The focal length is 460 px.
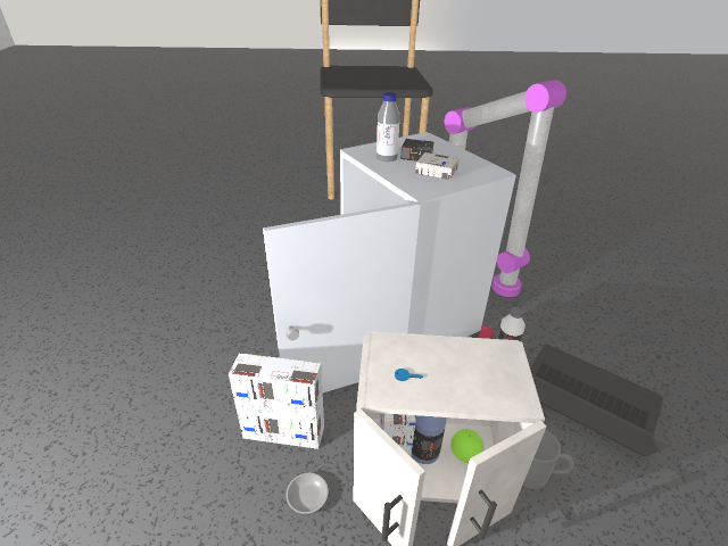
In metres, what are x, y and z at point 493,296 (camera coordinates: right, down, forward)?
(0.417, 0.075, 1.465)

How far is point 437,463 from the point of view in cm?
97.6

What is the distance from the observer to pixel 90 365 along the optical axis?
1201 mm

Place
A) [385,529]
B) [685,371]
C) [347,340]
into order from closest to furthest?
[385,529], [347,340], [685,371]

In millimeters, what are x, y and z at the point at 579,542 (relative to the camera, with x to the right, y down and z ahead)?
(411, 513, 862)

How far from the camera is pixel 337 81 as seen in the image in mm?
1826

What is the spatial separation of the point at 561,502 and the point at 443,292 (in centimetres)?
51.1

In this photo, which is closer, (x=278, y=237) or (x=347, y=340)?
(x=278, y=237)

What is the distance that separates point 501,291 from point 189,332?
0.956m

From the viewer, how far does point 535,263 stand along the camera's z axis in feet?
5.324

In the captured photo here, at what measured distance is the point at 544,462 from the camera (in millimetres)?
888

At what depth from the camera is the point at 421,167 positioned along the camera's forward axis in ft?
3.381

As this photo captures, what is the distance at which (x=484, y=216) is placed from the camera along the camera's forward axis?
1063mm

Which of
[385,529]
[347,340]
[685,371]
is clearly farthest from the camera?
[685,371]

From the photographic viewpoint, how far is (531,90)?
1139mm

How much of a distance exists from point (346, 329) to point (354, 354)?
3.57 inches

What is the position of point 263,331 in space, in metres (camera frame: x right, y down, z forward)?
(-0.289, 0.168, 1.315)

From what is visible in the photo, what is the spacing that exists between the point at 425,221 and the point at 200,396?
0.693 m

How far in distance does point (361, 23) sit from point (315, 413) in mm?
1695

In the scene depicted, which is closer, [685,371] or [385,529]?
[385,529]

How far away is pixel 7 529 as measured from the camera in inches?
34.24

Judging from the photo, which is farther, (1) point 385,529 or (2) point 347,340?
(2) point 347,340

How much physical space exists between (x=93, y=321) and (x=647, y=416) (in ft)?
4.926
